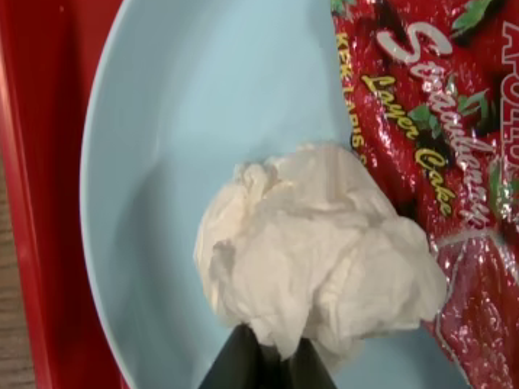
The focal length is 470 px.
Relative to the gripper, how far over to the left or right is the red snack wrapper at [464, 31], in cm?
right by 4.3 centimeters
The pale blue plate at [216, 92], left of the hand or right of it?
left
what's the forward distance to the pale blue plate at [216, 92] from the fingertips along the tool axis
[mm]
about 43 millimeters
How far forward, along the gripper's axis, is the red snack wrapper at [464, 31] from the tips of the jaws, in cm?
about 3.8 centimeters
